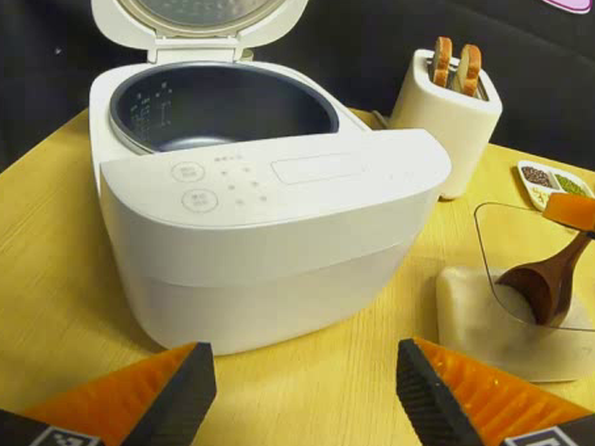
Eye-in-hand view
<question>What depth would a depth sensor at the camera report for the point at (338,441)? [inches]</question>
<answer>In camera coordinates, the point at (338,441) has a depth of 11.0 in.</answer>
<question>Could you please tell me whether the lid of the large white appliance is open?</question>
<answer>Yes, it is open.</answer>
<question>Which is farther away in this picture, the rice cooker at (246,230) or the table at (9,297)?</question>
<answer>Comparing the rice cooker at (246,230) with the table at (9,297), the object at greater depth is the table.</answer>
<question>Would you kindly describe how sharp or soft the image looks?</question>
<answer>Slightly soft and grainy</answer>
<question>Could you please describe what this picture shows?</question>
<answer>An open white rice cooker sits on a wooden table with a white toaster holding bread behind it and a dark brown spoon on the right, while orange and black gripper fingers show at the bottom edge.</answer>
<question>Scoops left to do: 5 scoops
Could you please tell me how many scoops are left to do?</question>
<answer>5 scoops</answer>
